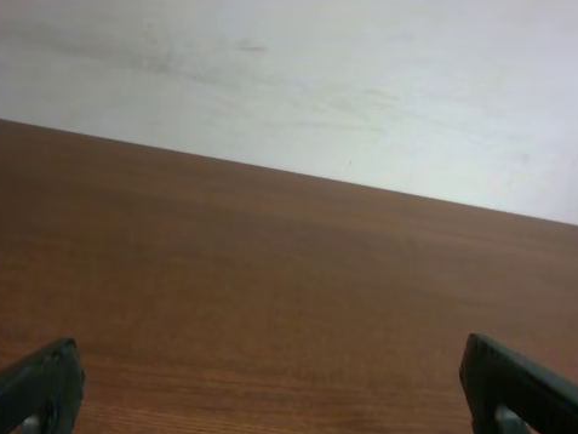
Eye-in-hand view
Is the separation between the surface at (553, 281) and the camera under 100 centimetres?
Answer:
yes
Is the separation between the surface at (118, 401) and the camera under 10 centimetres?
Answer:
no
Is the separation between the surface at (532, 241) and the camera under 85 centimetres?
Answer:
yes
Is the separation between the surface at (570, 207) and the camera under 48 centimetres?
Answer:
no
Is the separation between the surface at (508, 307) and the camera under 30 centimetres?
Answer:
no
